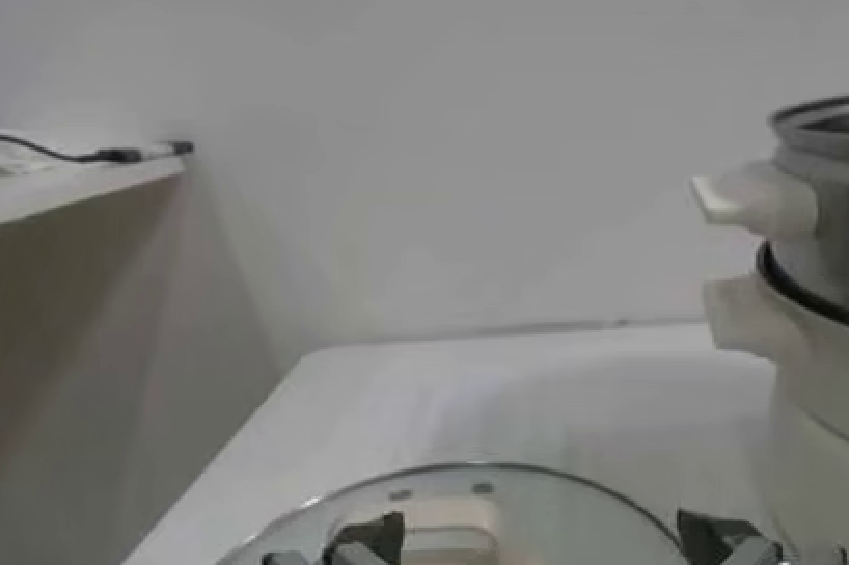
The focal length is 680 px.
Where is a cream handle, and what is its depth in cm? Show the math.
Pixel: (756, 198)
Opposite edges: (698, 200), (816, 200)
Size in the image = 816 - 698 = 118 px
Physical size: about 5.0 cm
Distance from the camera = focal length * physical size / size in the image = 680 * 5.0 / 118 = 28.8 cm
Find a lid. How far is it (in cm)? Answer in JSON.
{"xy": [586, 528], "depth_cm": 39.7}
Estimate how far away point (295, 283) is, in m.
0.717
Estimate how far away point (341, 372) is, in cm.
66.1
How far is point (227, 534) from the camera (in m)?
0.437
